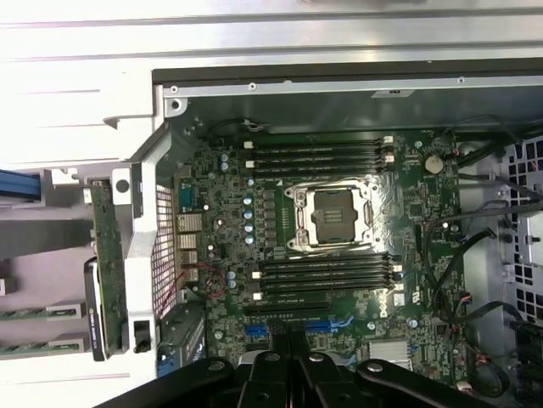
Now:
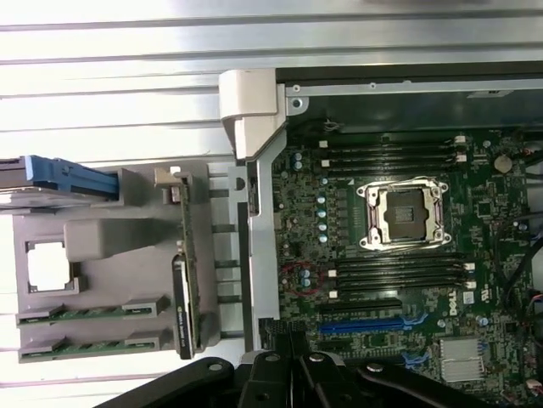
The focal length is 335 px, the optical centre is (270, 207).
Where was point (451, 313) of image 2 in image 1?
[382, 315]
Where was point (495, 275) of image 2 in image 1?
[427, 277]
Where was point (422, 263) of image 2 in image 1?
[351, 265]
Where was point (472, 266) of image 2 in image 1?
[399, 268]
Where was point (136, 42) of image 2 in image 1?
[67, 43]
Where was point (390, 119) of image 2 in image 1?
[310, 119]
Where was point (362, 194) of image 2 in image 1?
[290, 195]
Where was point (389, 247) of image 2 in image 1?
[317, 249]
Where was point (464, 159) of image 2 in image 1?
[392, 159]
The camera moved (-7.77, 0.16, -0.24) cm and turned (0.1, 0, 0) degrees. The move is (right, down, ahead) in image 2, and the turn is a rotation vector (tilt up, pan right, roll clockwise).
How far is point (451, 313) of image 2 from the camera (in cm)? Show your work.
Same point in image 1: (382, 315)
Lens distortion: small
Without the rotation = (382, 315) rotated by (-0.1, 0, 0) degrees = (382, 316)
Disparity in x = 382 - 451 = -69 px
Pixels from centre = 382 - 270 = 112 px
Depth = (focal length * move right - pixels from centre * move ahead) / disparity = (335 * (-7.77) - 112 * (-0.24)) / (-69) = (-2602.95 - (-26.88)) / (-69) = -2576.07 / (-69) = 37.3 cm
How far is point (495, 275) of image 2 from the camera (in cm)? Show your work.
Same point in image 1: (427, 277)
Lens distortion: small
Without the rotation = (427, 277) rotated by (-0.1, 0, 0) degrees = (427, 278)
Disparity in x = 427 - 495 = -68 px
Pixels from centre = 427 - 270 = 157 px
Depth = (focal length * move right - pixels from centre * move ahead) / disparity = (335 * (-7.77) - 157 * (-0.24)) / (-68) = (-2602.95 - (-37.68)) / (-68) = -2565.27 / (-68) = 37.7 cm
